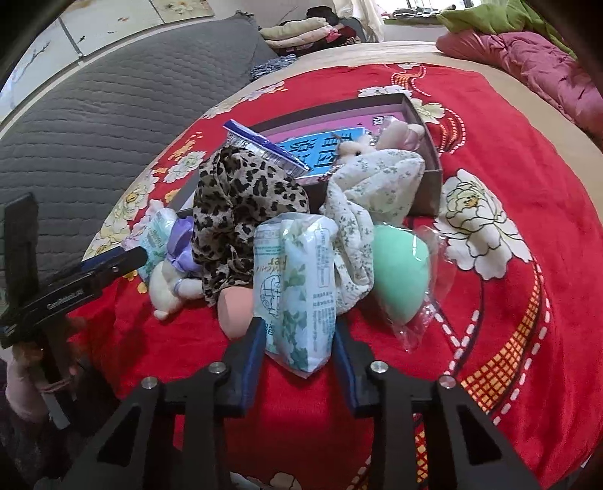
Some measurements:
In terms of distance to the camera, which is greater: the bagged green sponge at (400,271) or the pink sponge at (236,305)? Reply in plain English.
Looking at the bagged green sponge at (400,271) and the pink sponge at (236,305), the one further back is the pink sponge.

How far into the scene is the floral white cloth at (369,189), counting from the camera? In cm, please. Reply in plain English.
The floral white cloth at (369,189) is at a depth of 11.0 cm.

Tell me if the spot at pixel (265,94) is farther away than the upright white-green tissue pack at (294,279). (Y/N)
Y.

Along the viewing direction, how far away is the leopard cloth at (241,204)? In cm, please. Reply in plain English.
The estimated depth of the leopard cloth at (241,204) from the camera is 12.5 cm.

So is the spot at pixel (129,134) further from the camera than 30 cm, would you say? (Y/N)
Y.

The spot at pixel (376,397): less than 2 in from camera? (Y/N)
N.

